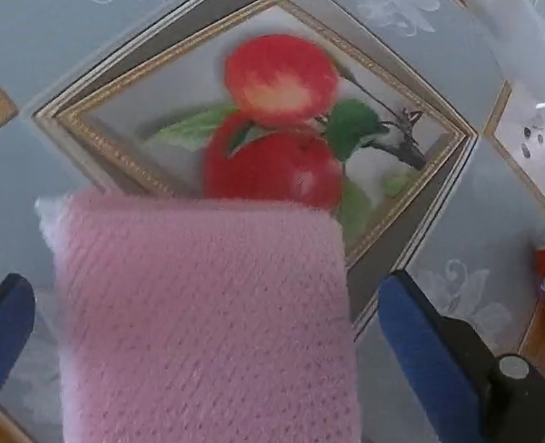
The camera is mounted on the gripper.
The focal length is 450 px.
The spot at pixel (383, 84) vs the spot at pixel (96, 46): is the first one farther from the camera? Yes
Could you estimate how far the spot at pixel (165, 197) is from the camera? No need to be exact. 14 centimeters
What's the z-distance of the spot at pixel (75, 274) from the camera? No need to be exact. 10 centimeters
Tell me how far into the scene the spot at pixel (275, 108) sits, measured from the camera. No need to be exact. 16 centimeters
Give the depth of the spot at pixel (269, 27) relative to the camera. No need to be exact. 17 centimeters
Distance of the spot at pixel (75, 274) relative to the spot at pixel (96, 46)? No need to be exact. 9 centimeters
